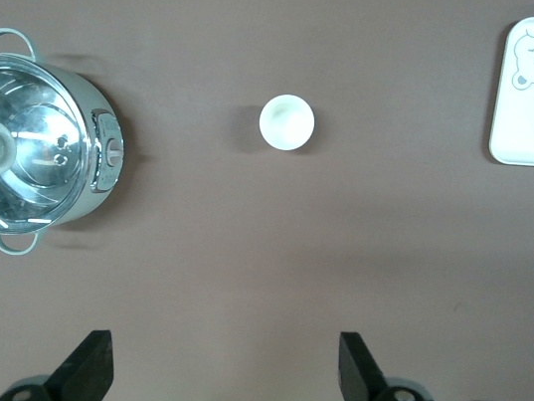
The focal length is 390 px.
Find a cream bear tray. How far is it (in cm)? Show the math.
Location: (528, 127)
Endpoints: (527, 19), (527, 164)
Apparent span = 164 - 19 = 145 px
True span ≈ 22.1 cm
Depth = focal length · true span / apparent span = 390 · 22.1 / 145 = 59.4 cm
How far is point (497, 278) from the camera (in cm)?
65.3
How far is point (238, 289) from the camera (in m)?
0.68
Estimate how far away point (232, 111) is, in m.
0.63
